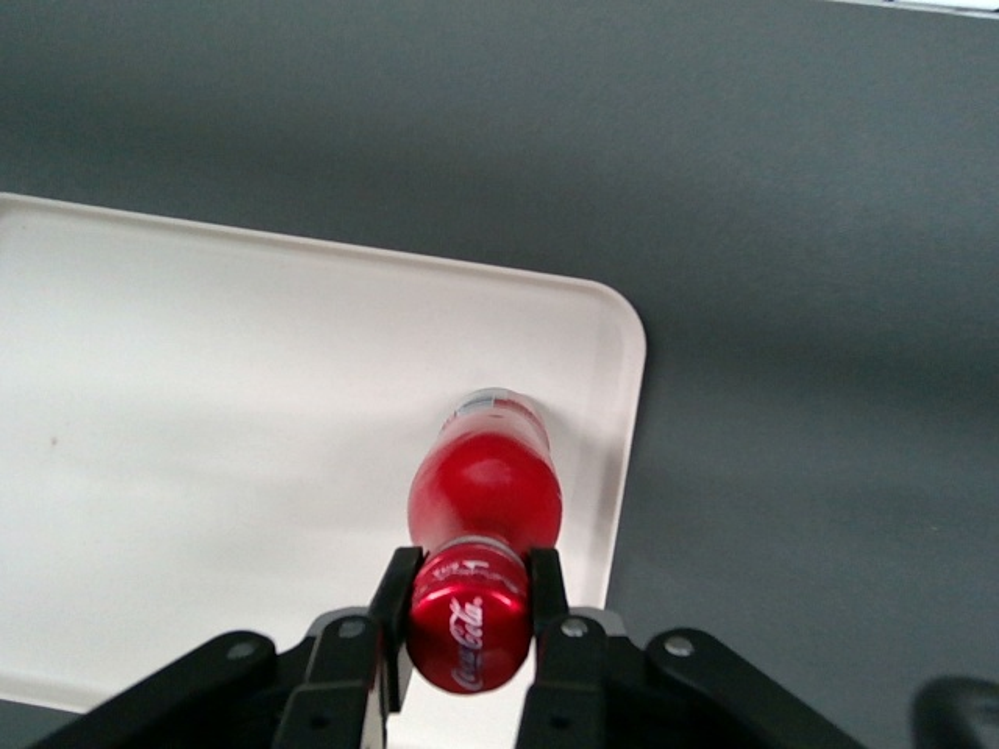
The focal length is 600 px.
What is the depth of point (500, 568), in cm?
12.1
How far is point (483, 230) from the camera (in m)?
0.321
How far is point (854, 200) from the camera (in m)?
0.315
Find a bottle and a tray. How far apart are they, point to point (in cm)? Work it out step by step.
Bottle: at (484, 492), depth ≈ 16.2 cm
Tray: at (227, 398), depth ≈ 32.5 cm
Gap across the image ≈ 14.7 cm
Depth gap = 32.5 - 16.2 = 16.3 cm
Total distance = sqrt(gap across the image^2 + depth gap^2) = sqrt(14.7^2 + 16.3^2) = 21.9 cm
